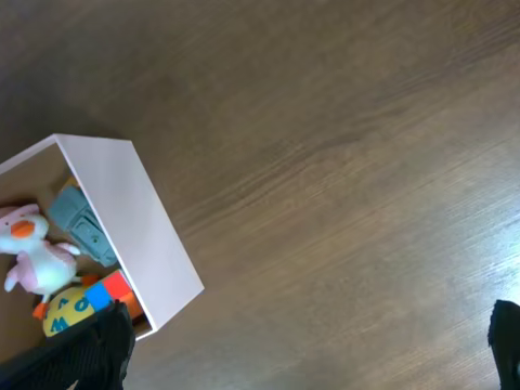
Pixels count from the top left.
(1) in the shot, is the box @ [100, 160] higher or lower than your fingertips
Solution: In the shot, the box @ [100, 160] appears higher than the fingertips.
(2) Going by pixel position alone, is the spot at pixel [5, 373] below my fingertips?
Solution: Yes.
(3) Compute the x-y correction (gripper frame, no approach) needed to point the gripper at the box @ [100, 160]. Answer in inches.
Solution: Move 7.5 inches left and 1.4 inches down.
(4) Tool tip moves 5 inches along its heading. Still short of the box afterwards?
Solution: yes
